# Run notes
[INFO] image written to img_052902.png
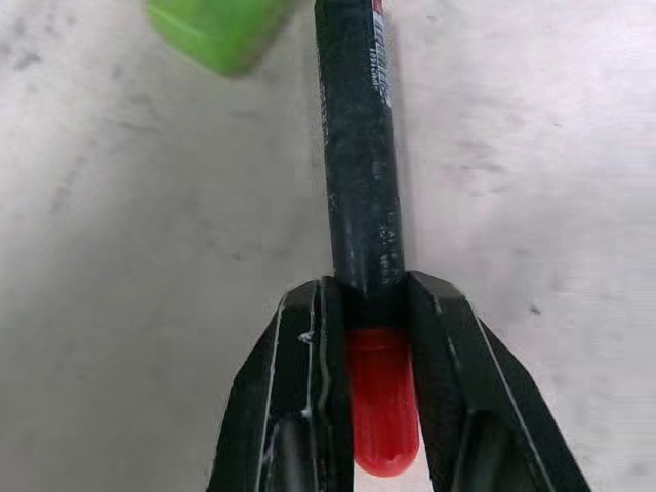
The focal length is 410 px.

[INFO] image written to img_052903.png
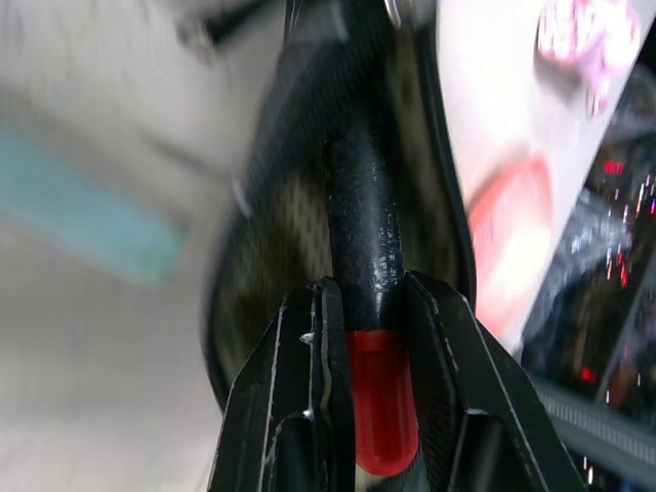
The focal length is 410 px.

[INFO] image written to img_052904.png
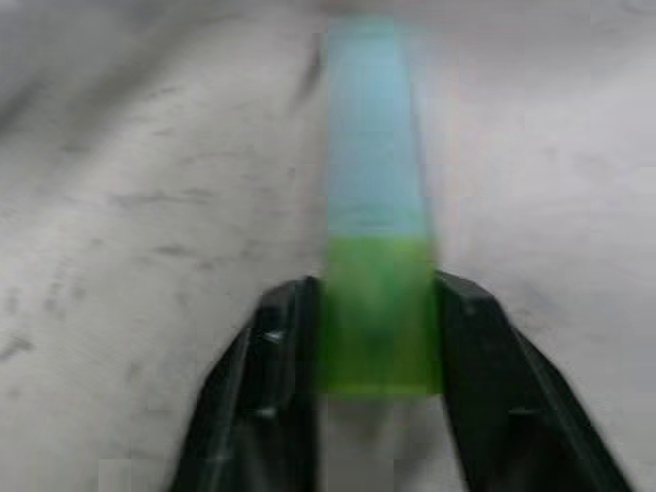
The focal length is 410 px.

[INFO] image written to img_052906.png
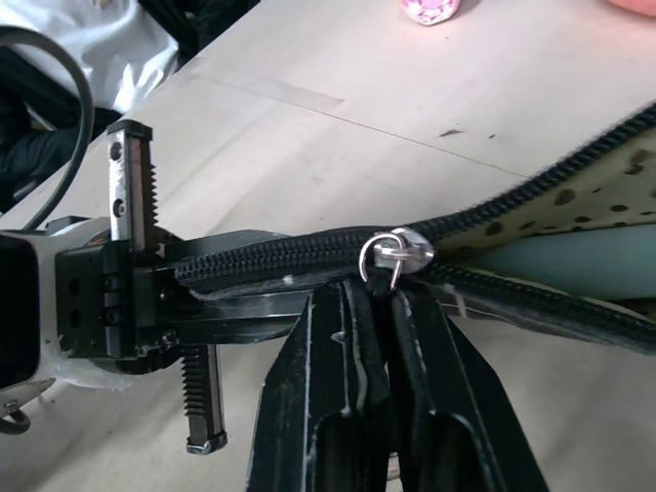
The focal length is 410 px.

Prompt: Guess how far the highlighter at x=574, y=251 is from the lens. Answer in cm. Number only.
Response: 9.4

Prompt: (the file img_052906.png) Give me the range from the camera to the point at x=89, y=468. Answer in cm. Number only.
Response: 22.8

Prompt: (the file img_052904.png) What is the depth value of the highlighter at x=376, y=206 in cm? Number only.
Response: 9.7

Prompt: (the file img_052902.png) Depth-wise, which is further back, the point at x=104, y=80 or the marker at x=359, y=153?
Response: point at x=104, y=80

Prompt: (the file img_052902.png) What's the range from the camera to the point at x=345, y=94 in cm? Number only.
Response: 9.3

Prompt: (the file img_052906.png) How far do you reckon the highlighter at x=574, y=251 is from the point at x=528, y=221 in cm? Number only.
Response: 1.8

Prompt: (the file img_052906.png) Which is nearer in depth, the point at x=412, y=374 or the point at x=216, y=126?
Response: point at x=412, y=374

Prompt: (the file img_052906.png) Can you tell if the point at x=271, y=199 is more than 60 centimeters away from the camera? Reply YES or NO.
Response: NO

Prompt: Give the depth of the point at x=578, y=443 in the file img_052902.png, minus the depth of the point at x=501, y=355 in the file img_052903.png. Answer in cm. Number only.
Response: 2.8

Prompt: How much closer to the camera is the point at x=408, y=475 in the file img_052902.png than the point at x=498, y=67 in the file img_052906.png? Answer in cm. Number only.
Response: 18.8

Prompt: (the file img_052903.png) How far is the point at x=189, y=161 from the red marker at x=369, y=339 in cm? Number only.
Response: 11.5

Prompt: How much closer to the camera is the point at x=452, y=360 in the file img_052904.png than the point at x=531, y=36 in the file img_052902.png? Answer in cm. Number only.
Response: 3.4

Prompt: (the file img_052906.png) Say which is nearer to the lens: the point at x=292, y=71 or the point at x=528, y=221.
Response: point at x=528, y=221

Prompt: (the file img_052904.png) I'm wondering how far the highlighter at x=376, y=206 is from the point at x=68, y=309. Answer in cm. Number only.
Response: 8.4

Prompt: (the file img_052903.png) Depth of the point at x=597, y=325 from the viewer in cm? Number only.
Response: 85.5

